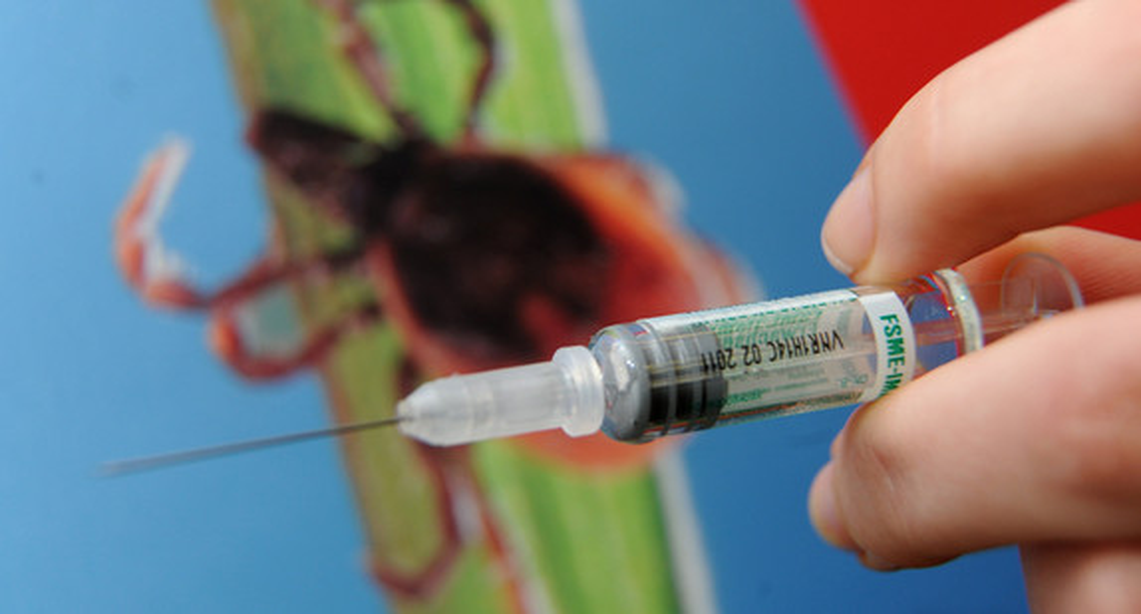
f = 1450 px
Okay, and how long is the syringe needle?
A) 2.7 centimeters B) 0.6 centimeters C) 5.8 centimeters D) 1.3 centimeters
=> A
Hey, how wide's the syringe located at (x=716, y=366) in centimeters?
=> 0.9 centimeters
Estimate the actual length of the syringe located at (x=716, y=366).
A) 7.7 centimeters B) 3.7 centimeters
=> A
